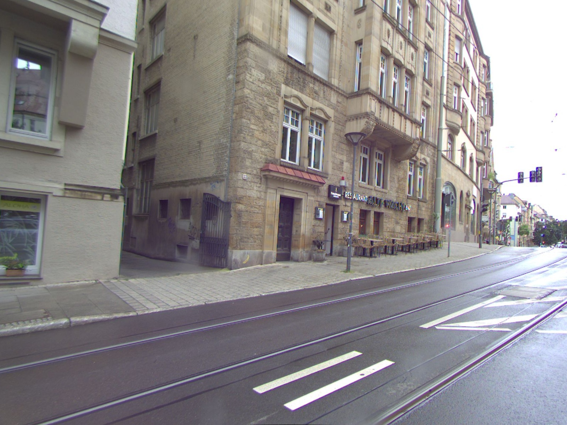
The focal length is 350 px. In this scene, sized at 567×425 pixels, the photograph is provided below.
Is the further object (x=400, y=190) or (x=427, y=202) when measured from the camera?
(x=427, y=202)

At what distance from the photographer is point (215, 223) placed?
446 inches

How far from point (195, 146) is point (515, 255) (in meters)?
15.3

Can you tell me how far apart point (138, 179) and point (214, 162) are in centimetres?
775

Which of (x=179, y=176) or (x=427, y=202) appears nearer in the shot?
(x=179, y=176)

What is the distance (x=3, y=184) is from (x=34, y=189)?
0.51 m

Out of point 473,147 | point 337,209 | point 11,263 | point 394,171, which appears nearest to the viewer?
point 11,263

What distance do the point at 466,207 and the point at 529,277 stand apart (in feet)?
77.6

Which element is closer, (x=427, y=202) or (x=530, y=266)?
(x=530, y=266)

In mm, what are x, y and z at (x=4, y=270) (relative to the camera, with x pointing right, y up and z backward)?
(-5686, -1128, -7236)

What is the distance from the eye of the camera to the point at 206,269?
1024 cm

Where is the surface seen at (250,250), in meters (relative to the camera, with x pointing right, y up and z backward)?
(-1.06, -1.16, -11.17)

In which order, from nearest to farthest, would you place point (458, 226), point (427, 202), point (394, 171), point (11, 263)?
point (11, 263) → point (394, 171) → point (427, 202) → point (458, 226)

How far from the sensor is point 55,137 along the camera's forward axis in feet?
25.4

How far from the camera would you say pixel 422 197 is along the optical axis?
828 inches

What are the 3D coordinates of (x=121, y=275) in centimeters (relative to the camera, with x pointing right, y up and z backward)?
(-393, -148, -857)

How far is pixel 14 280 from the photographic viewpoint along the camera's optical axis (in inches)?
288

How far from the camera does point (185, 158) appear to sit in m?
13.4

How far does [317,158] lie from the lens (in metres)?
14.1

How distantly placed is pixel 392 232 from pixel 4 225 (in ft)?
48.6

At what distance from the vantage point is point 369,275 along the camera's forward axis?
10.2 m

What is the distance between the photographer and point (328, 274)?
9.84 m

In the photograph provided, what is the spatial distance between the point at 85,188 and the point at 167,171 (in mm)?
6668
